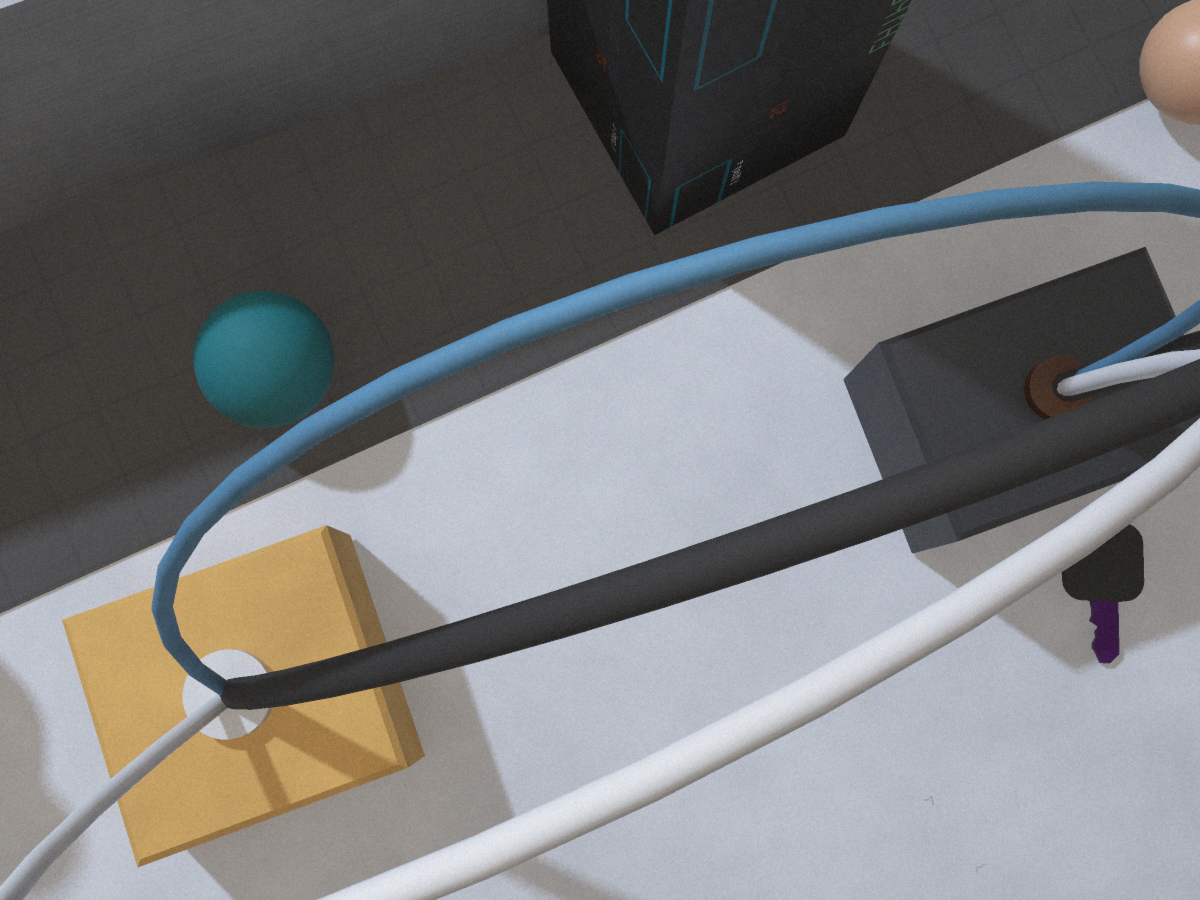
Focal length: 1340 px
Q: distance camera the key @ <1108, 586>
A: 42.7 cm
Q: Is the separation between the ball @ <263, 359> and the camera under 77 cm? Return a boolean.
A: true
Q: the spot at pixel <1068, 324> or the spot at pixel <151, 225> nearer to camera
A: the spot at pixel <1068, 324>
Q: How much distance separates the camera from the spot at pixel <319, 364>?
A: 40.8 cm
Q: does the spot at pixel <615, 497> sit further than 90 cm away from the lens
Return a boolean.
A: false
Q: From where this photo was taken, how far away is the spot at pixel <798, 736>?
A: 42.3 cm
